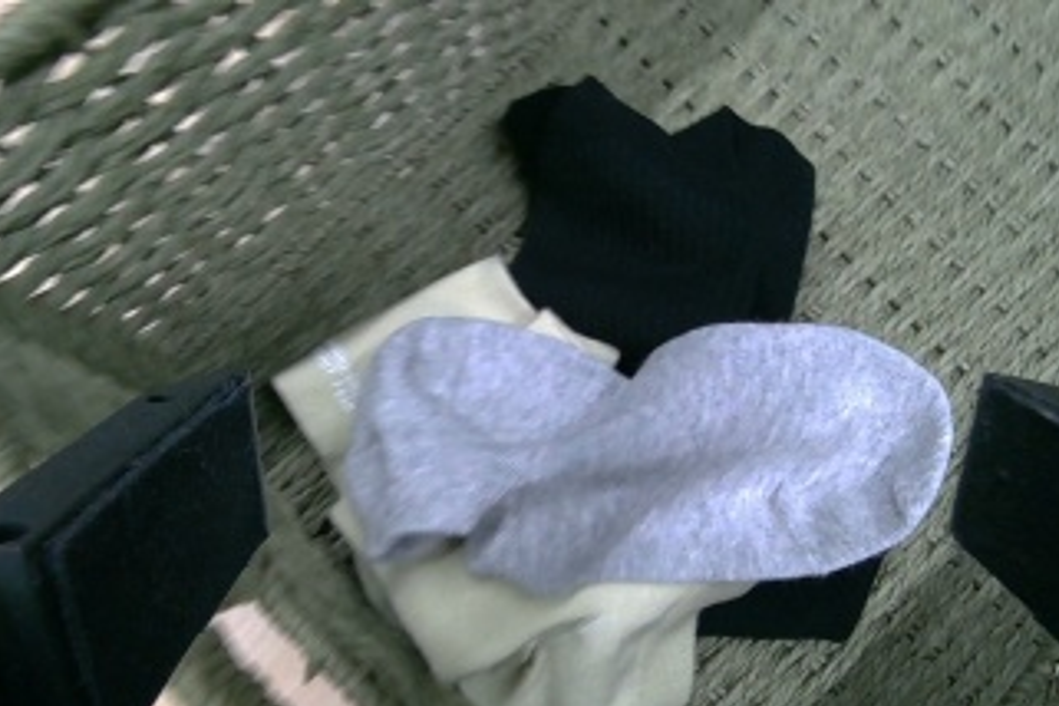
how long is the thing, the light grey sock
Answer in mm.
around 145 millimetres

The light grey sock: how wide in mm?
It measures about 55 millimetres.

